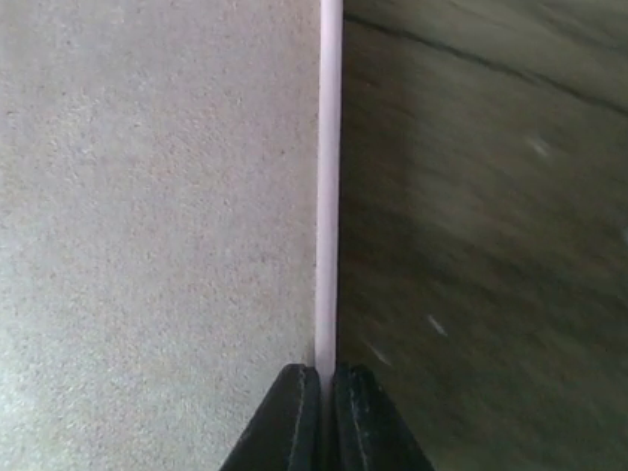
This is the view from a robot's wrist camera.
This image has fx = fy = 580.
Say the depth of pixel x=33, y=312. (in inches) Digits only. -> 4.7
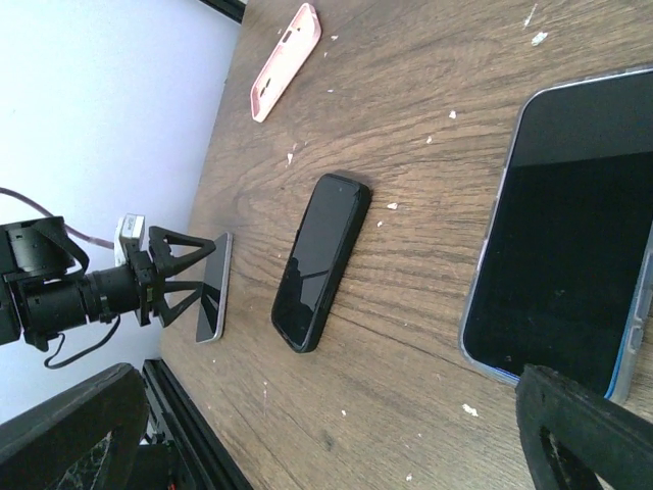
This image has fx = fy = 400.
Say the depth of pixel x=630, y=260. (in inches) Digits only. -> 6.3
